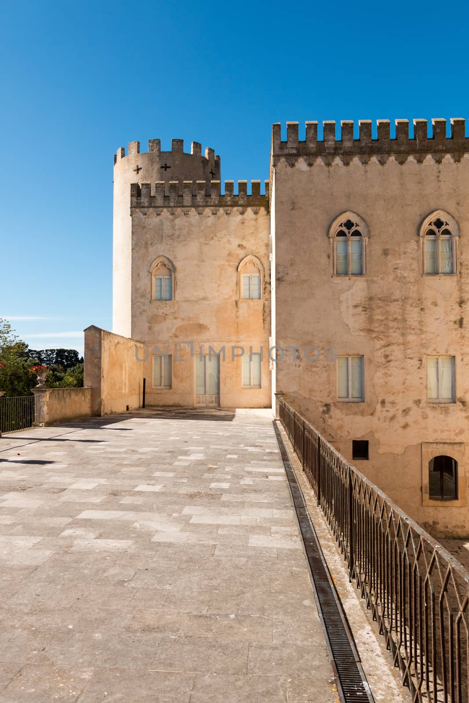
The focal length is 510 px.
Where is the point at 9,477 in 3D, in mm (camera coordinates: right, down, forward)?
(-3438, 1927, 7824)

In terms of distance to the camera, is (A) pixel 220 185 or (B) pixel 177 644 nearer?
(B) pixel 177 644

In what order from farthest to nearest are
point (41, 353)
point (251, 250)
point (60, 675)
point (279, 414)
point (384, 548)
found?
point (41, 353) → point (251, 250) → point (279, 414) → point (384, 548) → point (60, 675)

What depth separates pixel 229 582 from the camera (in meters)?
4.08

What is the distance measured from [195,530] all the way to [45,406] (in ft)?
32.9

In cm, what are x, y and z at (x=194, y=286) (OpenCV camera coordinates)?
(-172, -276, 2181)

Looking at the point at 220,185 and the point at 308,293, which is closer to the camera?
the point at 308,293

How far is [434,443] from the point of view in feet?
54.6

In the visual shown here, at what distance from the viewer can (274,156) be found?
17.3 metres

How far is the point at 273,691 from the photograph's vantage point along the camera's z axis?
2.73m

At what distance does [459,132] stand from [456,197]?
219 cm

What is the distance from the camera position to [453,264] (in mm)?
17031

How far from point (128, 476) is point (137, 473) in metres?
0.27

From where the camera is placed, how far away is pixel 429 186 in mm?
17062

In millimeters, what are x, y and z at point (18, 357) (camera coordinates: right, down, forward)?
(-15246, 450, 36250)

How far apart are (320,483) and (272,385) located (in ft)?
41.9

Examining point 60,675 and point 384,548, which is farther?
point 384,548

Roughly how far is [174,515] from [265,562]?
1.67 m

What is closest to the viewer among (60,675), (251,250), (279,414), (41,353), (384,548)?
(60,675)

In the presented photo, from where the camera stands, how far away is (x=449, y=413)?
1662 centimetres

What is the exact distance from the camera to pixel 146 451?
34.1ft

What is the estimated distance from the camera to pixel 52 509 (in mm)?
6055

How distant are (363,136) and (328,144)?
1239mm
